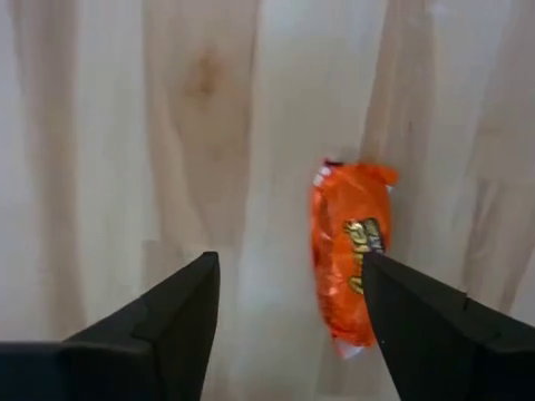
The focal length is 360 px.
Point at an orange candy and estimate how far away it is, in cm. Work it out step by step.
Location: (349, 196)
Edge pixels: (338, 338), (356, 163)
Apparent size = sqrt((356 - 338)**2 + (338 - 163)**2) = 176 px
Physical size ~ 7.2 cm
Distance from the camera = focal length * physical size / apparent size = 360 * 7.2 / 176 = 14.7 cm
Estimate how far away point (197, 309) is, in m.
0.081
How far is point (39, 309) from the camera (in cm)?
16.3
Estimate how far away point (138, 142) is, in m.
0.140
